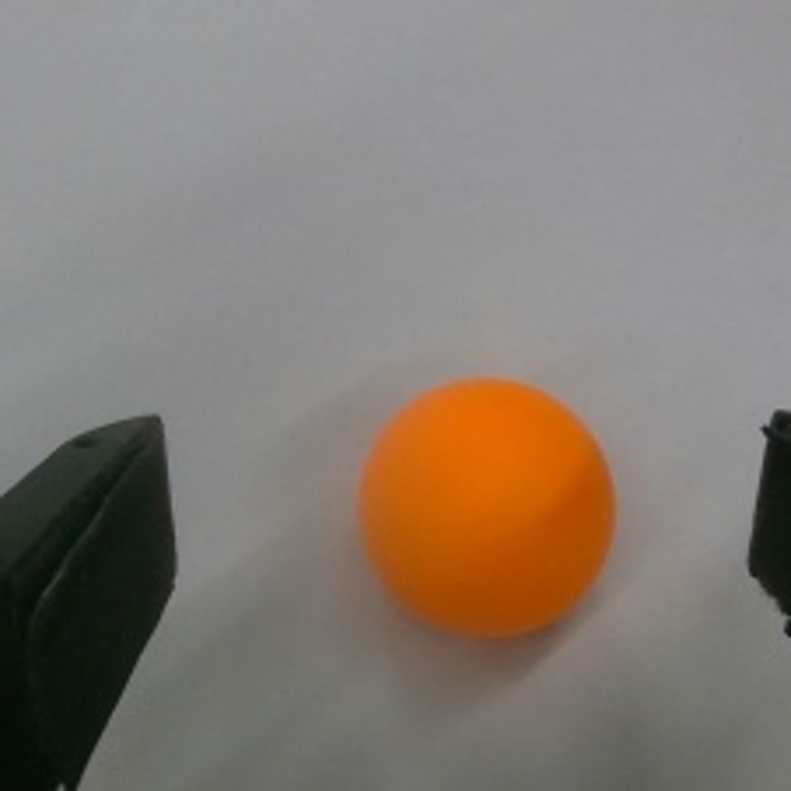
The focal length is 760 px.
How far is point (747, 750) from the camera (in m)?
0.125
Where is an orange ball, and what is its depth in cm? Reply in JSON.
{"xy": [488, 488], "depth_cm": 10.6}
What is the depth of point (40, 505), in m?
0.073
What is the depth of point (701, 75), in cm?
19.6
